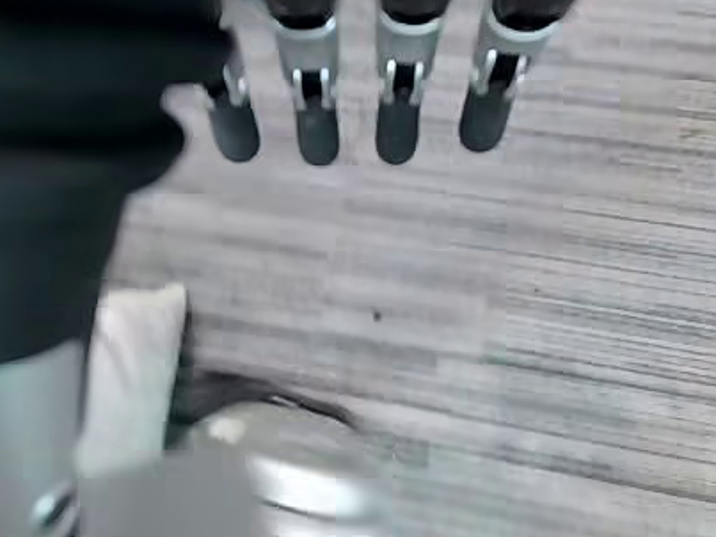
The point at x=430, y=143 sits 61.7 cm from the camera.
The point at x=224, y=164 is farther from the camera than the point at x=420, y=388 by 8.6 cm.
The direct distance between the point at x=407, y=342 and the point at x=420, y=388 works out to 4.6 cm.
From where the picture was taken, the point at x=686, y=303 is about 54.4 cm away.
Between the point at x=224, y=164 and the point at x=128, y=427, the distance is 29.6 cm.
